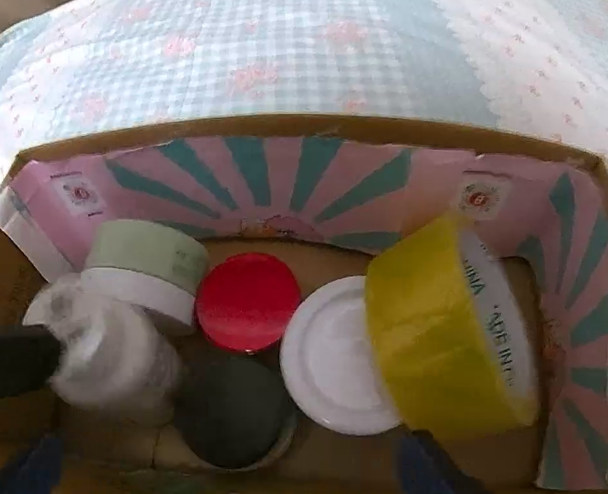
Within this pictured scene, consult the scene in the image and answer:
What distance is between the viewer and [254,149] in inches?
6.90

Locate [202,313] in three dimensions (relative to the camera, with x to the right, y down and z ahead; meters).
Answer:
(-0.048, 0.031, 0.181)

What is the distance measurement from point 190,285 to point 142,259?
0.027 m

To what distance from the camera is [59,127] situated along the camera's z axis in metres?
0.334

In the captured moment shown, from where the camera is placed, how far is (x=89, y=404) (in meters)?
0.121

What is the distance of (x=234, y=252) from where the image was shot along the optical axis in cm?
23.7

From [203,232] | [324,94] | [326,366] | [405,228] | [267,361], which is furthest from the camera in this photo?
[324,94]

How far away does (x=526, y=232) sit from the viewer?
194 millimetres

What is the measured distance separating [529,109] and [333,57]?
0.554ft

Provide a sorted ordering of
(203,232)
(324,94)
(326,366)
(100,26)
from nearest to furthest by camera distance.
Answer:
(326,366) < (203,232) < (324,94) < (100,26)

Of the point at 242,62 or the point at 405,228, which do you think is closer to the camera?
the point at 405,228

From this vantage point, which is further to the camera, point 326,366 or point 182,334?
point 182,334

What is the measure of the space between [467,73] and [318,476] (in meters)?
0.319

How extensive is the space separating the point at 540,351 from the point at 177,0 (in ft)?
1.734

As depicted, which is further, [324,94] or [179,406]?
[324,94]

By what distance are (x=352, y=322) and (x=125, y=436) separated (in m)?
0.144

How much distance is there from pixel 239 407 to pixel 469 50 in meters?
0.350

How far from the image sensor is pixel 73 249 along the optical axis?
22.9 centimetres

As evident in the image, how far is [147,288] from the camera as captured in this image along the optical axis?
0.554 feet

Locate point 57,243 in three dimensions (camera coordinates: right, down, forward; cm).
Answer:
(-15.4, -0.7, 21.9)

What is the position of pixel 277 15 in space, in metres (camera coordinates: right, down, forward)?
(-0.015, -0.245, 0.369)

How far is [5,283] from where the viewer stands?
0.180m

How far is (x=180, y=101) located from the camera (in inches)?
12.42
